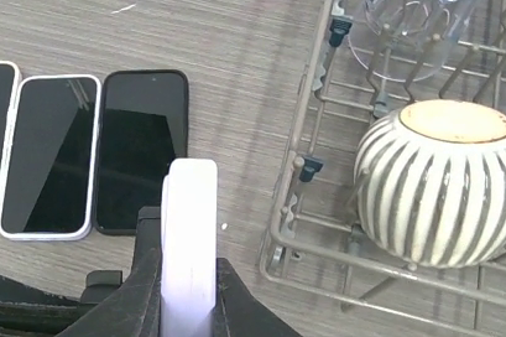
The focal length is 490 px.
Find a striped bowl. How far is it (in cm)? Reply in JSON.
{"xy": [449, 172], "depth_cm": 24.7}
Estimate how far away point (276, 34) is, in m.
0.446
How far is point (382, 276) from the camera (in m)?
0.364
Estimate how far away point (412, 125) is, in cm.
26.8
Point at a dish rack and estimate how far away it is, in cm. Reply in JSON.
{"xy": [408, 299], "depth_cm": 35.9}
